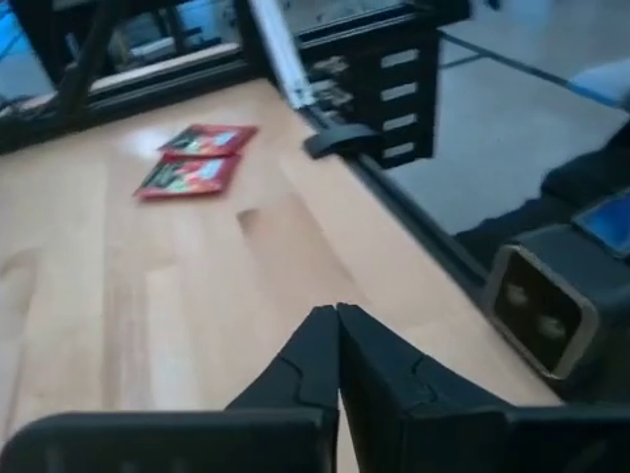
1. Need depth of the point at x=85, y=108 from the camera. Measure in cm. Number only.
45.3
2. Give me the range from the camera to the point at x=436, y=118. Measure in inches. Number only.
23.6
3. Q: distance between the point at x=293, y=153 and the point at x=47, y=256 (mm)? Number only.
200
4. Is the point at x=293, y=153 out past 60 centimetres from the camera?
no
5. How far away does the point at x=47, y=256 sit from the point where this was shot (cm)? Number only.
29.0
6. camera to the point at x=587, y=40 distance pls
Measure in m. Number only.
2.494
